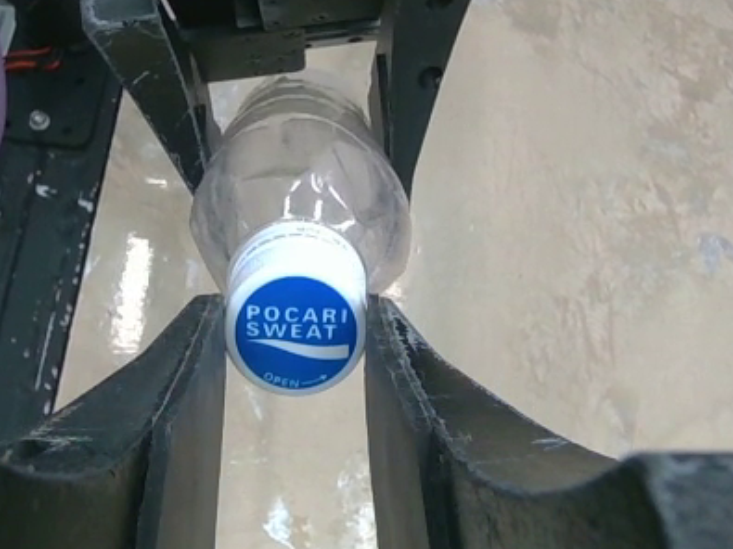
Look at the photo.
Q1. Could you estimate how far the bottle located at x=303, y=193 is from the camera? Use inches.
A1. 7.0 in

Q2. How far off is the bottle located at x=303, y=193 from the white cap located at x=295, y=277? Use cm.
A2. 4.2 cm

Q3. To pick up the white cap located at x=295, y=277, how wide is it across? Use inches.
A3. 1.1 in

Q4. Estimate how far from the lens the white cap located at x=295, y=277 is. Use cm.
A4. 14.0 cm

